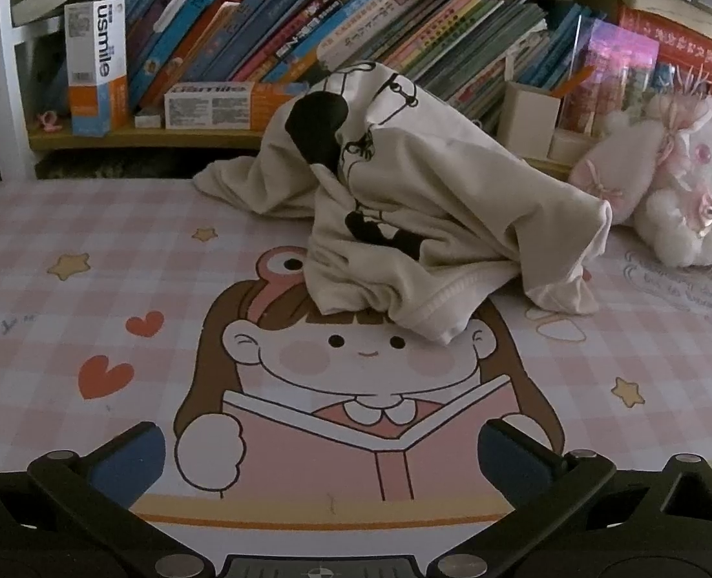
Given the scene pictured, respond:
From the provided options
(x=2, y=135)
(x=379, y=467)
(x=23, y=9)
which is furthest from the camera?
(x=2, y=135)

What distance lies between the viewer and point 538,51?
462mm

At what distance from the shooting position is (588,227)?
0.787 ft

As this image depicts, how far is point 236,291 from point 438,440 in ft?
0.530

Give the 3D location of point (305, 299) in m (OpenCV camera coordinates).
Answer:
(-0.032, 0.007, 0.313)

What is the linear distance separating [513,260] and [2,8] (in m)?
0.516

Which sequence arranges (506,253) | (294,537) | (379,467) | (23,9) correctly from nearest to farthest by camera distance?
(294,537), (379,467), (506,253), (23,9)

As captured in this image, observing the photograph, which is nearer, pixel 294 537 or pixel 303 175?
pixel 294 537

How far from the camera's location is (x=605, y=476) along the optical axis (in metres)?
0.081

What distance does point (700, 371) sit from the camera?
0.980 ft

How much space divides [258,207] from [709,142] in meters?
0.440

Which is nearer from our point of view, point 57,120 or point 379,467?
point 379,467

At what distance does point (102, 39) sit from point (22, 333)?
298 millimetres

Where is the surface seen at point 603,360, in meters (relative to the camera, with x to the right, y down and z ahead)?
(0.169, 0.047, 0.297)

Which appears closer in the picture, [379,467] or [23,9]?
[379,467]

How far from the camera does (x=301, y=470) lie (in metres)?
0.210

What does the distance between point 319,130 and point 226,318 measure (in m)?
0.151

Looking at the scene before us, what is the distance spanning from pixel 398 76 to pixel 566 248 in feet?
0.669

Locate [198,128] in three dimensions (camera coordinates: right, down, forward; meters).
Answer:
(-0.155, -0.161, 0.447)

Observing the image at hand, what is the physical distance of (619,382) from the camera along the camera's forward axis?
0.921ft

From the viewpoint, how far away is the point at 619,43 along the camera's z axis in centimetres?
44.0

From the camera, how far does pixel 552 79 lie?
0.476m

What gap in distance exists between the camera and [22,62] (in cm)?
39.3
